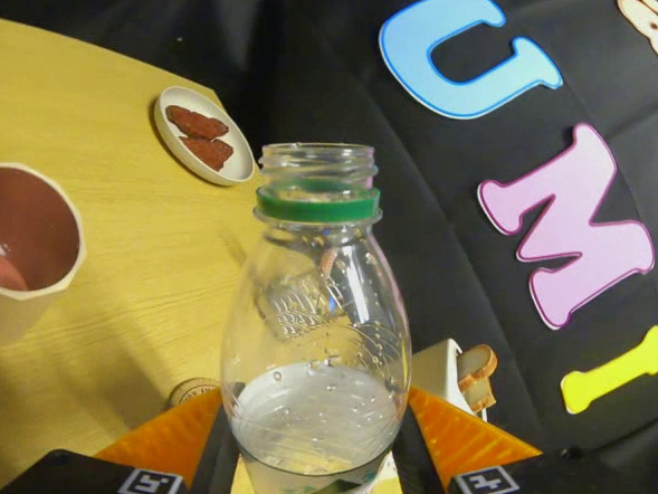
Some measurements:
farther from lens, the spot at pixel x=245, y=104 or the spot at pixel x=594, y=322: the spot at pixel x=245, y=104
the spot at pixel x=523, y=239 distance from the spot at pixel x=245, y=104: 606 mm
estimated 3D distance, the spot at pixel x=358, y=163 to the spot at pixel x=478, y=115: 566 mm
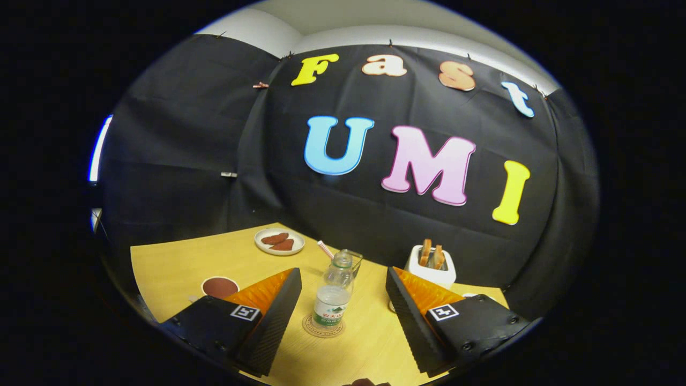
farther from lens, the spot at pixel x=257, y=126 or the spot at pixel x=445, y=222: the spot at pixel x=257, y=126
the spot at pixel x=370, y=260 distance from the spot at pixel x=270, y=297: 630 mm
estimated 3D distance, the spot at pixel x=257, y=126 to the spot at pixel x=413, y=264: 1118 mm
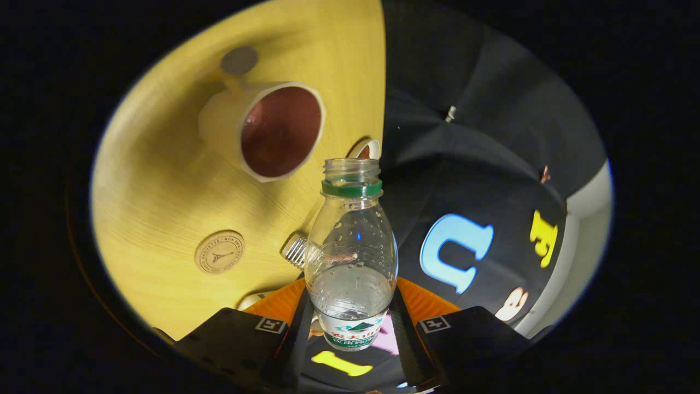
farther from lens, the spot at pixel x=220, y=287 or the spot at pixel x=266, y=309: the spot at pixel x=220, y=287
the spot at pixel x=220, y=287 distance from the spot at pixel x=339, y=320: 290 mm
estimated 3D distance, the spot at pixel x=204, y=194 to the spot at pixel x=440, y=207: 687 mm
